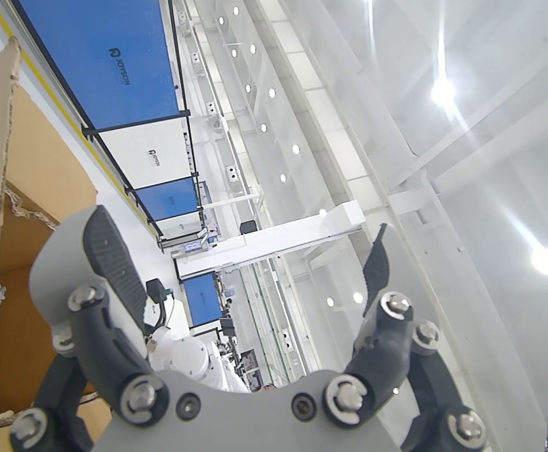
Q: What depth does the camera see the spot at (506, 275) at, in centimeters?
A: About 745.1 centimeters.
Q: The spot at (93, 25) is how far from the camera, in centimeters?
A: About 181.5 centimeters from the camera.
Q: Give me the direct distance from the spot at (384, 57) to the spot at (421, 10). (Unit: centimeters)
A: Estimated: 152.1 centimeters.
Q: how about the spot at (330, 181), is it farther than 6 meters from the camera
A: Yes
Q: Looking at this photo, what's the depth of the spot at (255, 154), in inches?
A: I'd estimate 432.7 inches.
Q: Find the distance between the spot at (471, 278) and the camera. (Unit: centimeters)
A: About 830.9 centimeters from the camera.
